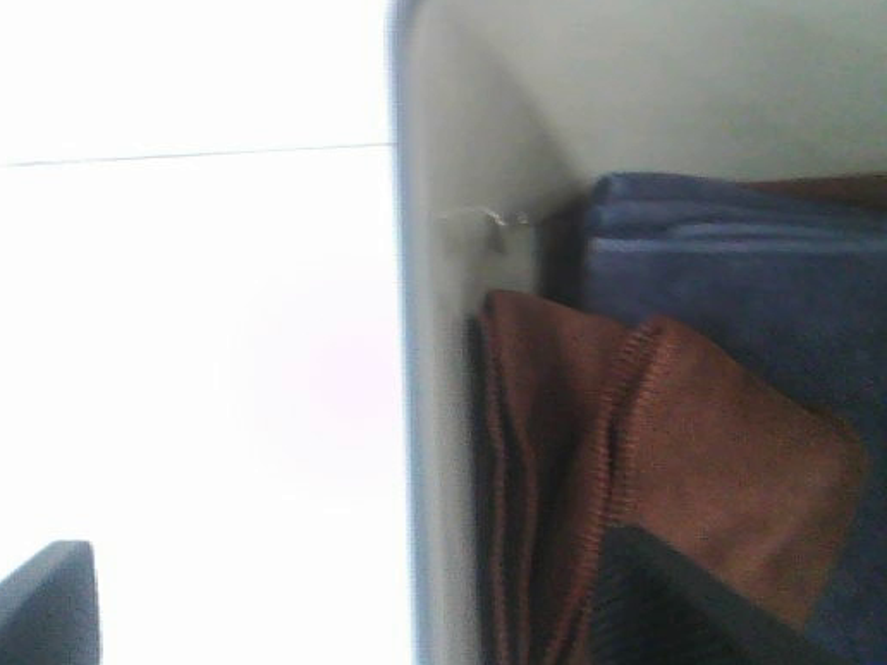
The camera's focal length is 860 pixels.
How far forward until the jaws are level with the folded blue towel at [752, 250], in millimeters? 238 millimeters
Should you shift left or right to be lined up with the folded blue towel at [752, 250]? right
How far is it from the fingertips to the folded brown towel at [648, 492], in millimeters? 196 millimeters
